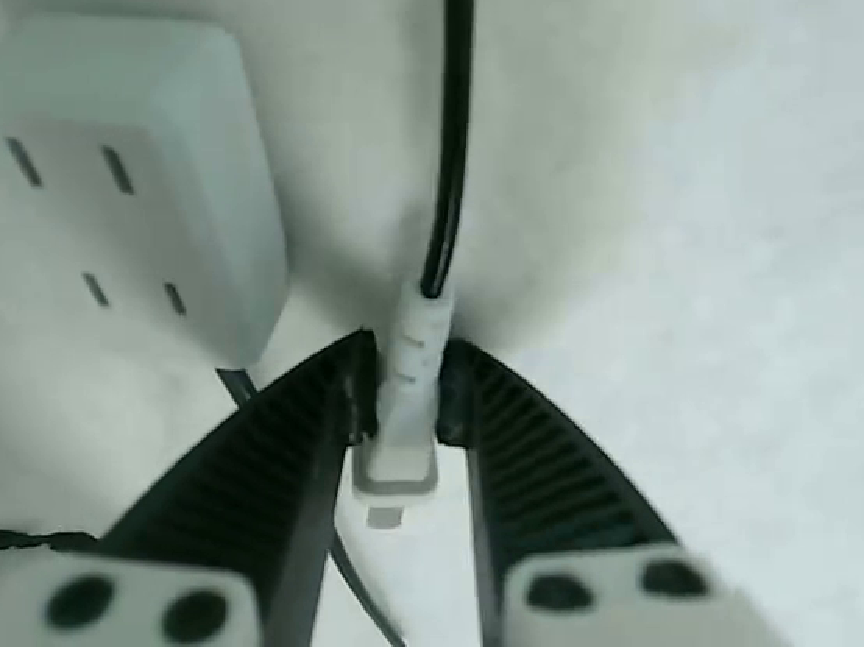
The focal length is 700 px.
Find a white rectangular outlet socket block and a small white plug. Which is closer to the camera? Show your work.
White rectangular outlet socket block: at (114, 123), depth ≈ 7.4 cm
Small white plug: at (395, 474), depth ≈ 11.8 cm
Comparison: 7.4 < 11.8
Closer: white rectangular outlet socket block
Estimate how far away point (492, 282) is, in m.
0.106
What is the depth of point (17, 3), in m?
0.092
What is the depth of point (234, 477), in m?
0.093
